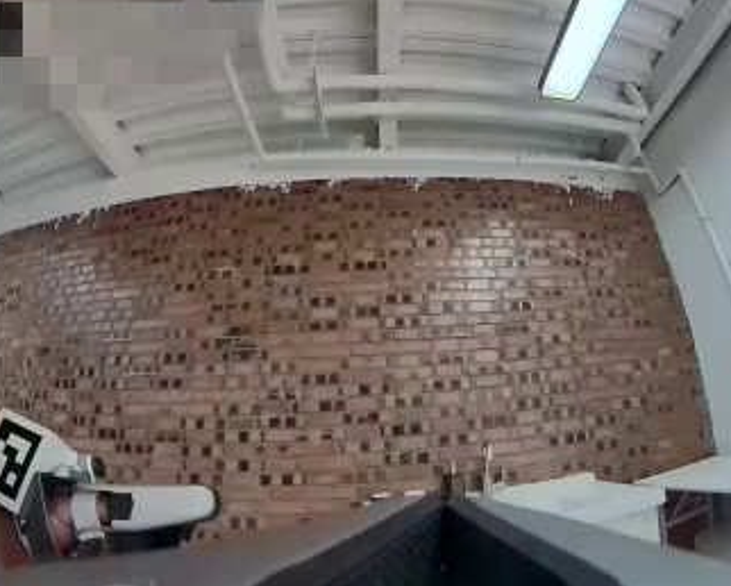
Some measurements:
Operator: I want to know how far the point at column 491, row 362 is from the point at column 521, row 214. In m, please.
Robot: About 0.88 m, straight-line.
Operator: I want to know how far the point at column 461, row 180 is from the point at column 148, row 296. In m, please.
Robot: About 1.81 m, straight-line.
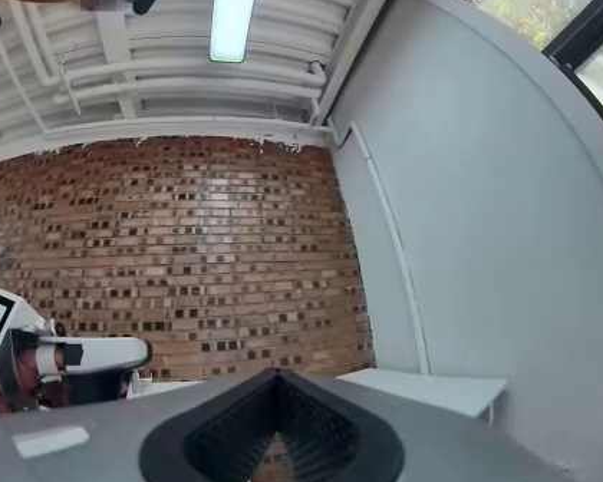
Operator: I want to know how far the point at column 81, row 207 is from the point at column 366, row 293. In m, please.
Robot: About 1.94 m, straight-line.
Operator: I want to know how far the point at column 227, row 96 is from the point at column 263, row 326. In m, please.
Robot: About 1.86 m, straight-line.
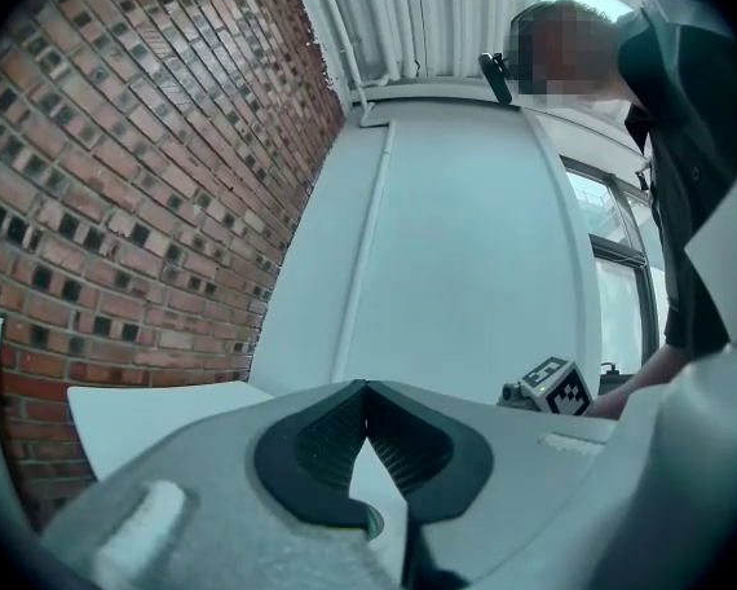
Operator: I want to know how far the point at column 440, row 139 is from the point at column 264, row 133. In m, please.
Robot: About 0.92 m, straight-line.
Operator: I want to know how far the point at column 353, row 375 is from the point at column 471, row 216. In m, please.
Robot: About 0.79 m, straight-line.
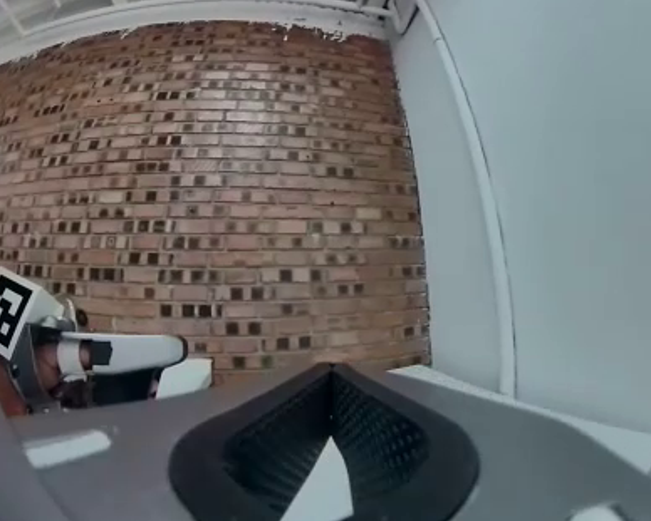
Operator: I want to know how far the point at column 494, row 206 is from the point at column 374, row 151. In m, please.
Robot: About 0.59 m, straight-line.
Operator: I want to know how far the point at column 485, row 359 is from the point at column 247, row 149. In m, please.
Robot: About 1.12 m, straight-line.
